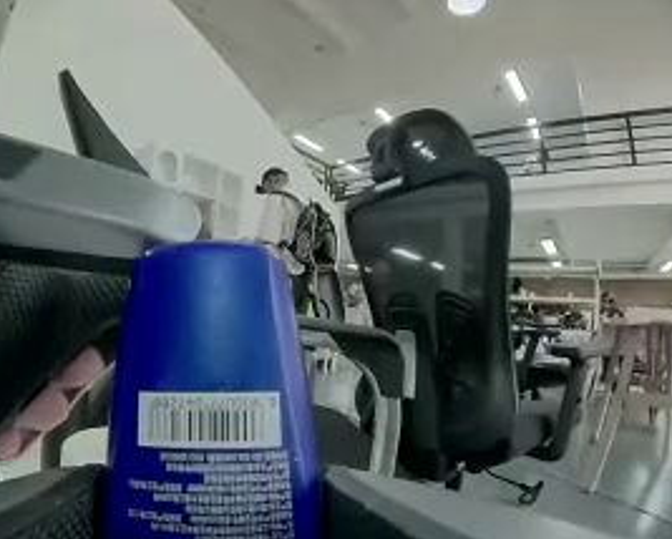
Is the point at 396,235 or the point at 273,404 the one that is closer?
the point at 273,404

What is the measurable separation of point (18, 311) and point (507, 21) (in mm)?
7200

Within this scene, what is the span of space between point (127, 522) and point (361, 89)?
303.63 inches

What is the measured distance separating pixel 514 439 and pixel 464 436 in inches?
4.47

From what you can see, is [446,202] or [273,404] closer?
[273,404]

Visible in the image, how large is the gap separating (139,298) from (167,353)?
17 mm

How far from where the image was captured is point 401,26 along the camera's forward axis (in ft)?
21.04

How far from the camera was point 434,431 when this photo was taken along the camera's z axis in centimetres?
83.2

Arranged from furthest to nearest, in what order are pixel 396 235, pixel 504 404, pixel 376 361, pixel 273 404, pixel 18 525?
pixel 396 235
pixel 504 404
pixel 376 361
pixel 273 404
pixel 18 525

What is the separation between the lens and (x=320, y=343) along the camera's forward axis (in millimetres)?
418

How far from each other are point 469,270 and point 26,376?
83.8cm

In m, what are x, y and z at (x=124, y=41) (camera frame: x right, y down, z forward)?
(-1.565, -1.884, 2.486)

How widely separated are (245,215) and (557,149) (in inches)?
182.41

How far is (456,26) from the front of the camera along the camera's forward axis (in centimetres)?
593.8

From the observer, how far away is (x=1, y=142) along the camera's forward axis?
8.8cm

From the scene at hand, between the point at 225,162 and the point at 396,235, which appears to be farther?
the point at 225,162

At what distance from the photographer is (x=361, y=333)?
419 mm

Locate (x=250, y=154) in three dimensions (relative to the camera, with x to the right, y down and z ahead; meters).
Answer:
(-0.808, -1.149, 3.663)

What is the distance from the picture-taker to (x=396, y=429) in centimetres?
43.6

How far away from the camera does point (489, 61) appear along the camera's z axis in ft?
19.24

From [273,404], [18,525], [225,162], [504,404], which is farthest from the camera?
[225,162]

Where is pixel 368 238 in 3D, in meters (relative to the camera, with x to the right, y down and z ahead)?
(0.088, -0.084, 1.053)

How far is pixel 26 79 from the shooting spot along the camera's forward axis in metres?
1.38
